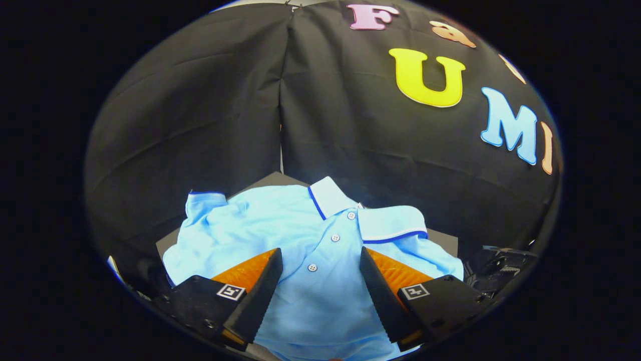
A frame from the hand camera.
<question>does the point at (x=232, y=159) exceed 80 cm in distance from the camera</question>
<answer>no</answer>
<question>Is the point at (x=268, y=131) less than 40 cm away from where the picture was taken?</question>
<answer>no</answer>
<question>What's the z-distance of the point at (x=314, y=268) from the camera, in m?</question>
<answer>0.137 m</answer>
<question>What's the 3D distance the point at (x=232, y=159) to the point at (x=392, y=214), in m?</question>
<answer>0.646 m</answer>
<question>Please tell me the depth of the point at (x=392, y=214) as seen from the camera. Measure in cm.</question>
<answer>16.7 cm</answer>
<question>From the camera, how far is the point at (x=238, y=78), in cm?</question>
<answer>44.5 cm</answer>
